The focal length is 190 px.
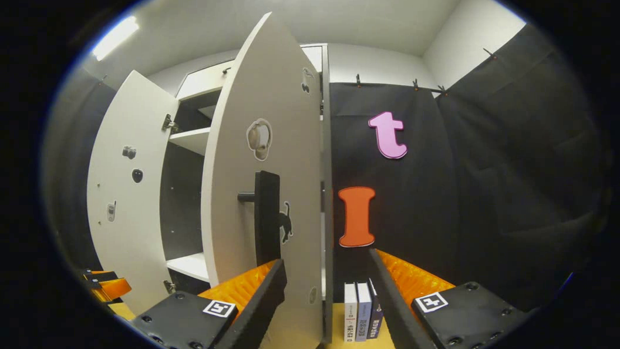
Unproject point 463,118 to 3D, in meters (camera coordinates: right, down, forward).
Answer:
(0.833, -0.356, 0.723)

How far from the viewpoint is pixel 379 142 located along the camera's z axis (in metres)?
0.859

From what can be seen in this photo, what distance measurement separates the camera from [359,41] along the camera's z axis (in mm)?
1628

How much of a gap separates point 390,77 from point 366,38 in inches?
28.22

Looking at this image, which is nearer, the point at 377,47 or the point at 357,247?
the point at 357,247

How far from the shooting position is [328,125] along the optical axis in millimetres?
406

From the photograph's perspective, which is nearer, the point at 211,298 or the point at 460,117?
the point at 211,298

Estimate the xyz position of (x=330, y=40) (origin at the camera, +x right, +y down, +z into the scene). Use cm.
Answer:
(20.9, -179.8, 166.9)

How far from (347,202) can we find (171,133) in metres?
0.756

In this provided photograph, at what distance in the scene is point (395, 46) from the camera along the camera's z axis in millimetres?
1592

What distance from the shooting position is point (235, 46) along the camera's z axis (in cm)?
159.9

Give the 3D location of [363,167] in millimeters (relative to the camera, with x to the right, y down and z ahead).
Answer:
(248, -39, 835)

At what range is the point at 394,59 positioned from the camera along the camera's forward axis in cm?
159.0

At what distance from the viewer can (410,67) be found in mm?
1541

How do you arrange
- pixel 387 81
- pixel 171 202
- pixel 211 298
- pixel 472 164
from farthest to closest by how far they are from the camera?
1. pixel 387 81
2. pixel 472 164
3. pixel 171 202
4. pixel 211 298

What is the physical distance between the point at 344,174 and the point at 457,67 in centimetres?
169.3

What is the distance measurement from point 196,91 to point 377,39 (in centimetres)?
216.3

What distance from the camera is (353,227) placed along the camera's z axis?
2.527ft

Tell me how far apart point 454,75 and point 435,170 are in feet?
4.307

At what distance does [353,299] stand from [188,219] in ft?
2.093

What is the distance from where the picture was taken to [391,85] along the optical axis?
0.964 meters

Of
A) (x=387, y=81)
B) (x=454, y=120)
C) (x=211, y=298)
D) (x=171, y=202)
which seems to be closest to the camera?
(x=211, y=298)

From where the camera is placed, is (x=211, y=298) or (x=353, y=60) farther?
(x=353, y=60)
